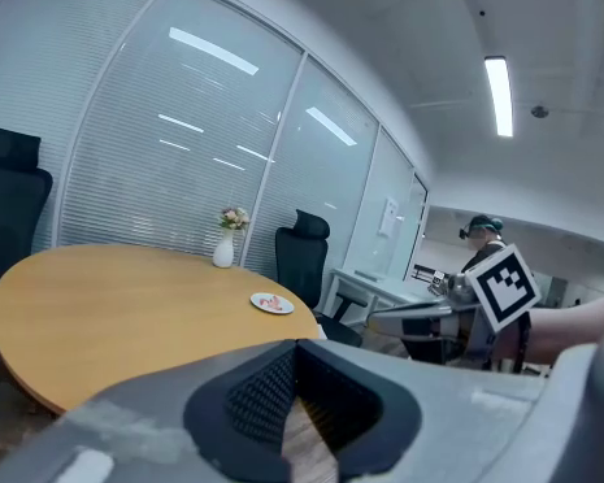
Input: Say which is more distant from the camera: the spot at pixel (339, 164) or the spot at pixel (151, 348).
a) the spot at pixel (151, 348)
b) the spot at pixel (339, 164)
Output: b
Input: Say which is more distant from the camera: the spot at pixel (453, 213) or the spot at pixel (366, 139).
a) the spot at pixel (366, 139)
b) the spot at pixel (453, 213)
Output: b
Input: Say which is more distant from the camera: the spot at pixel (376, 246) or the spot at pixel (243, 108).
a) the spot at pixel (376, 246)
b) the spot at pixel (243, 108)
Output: a
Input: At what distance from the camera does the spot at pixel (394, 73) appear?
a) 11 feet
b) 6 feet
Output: b
